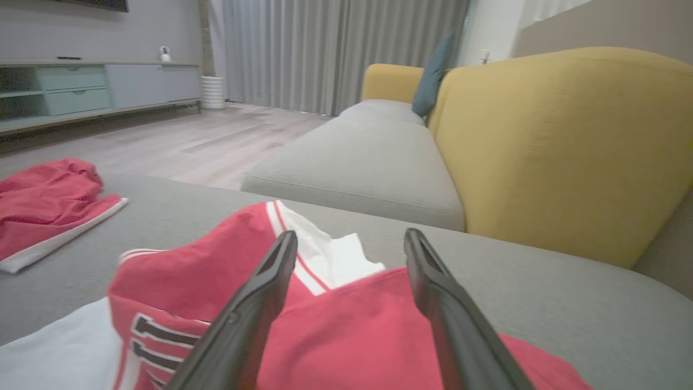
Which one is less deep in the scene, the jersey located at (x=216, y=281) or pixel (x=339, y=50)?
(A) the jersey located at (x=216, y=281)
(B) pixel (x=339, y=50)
A

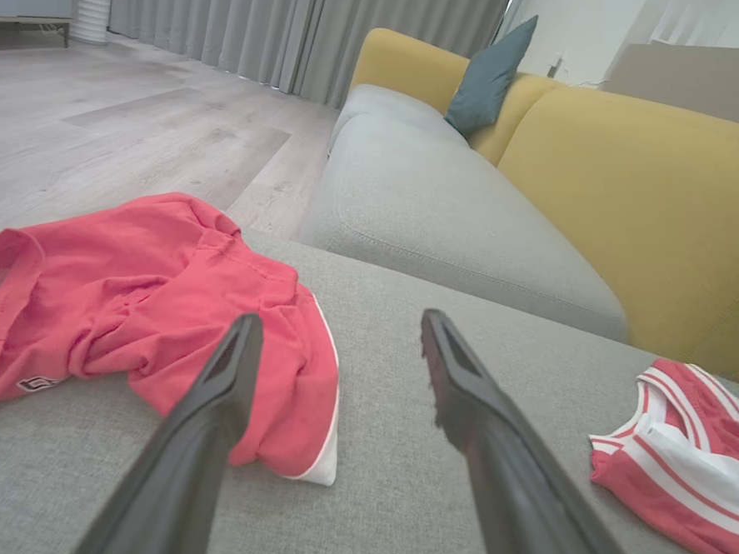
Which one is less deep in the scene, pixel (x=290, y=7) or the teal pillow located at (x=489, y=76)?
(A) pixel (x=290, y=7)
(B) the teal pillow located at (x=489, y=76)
B

